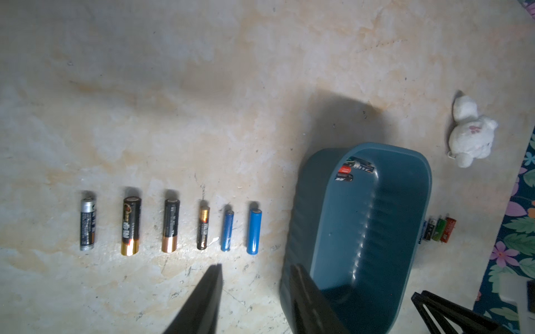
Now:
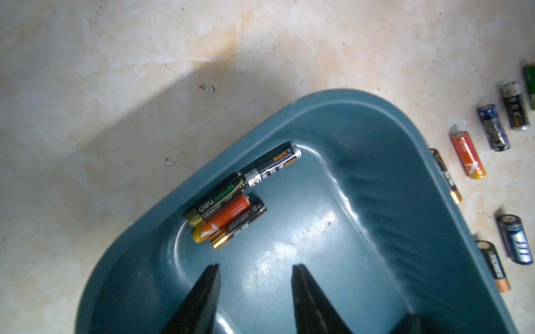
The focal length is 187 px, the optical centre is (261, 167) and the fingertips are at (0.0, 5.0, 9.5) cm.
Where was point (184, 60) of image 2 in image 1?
[367, 97]
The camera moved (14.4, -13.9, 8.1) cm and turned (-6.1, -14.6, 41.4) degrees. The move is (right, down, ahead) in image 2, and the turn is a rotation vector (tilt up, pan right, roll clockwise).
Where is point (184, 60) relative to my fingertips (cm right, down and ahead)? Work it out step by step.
Match in image 1: (367, 97)
Lens distortion: small
With the camera's turn undone = (367, 97) rotated by (6.1, 14.6, -41.4) degrees = (343, -24)
Disparity in x = 343 - 184 = 159 px
Pixels from centre = 343 - 261 = 82 px
Depth = (focal length * move right - pixels from centre * move ahead) / disparity = (187 * 14.4 - 82 * 8.1) / 159 = (2692.8 - 664.2) / 159 = 2028.6 / 159 = 12.8 cm
Right of the camera ≈ -5.3 cm
Down from the camera ≈ -6.9 cm
Offset = (right, down, depth) - fingertips = (-5.3, -6.9, 12.8) - (0.0, 5.0, 9.5) = (-5.3, -11.9, 3.3) cm
Between the fingers? no
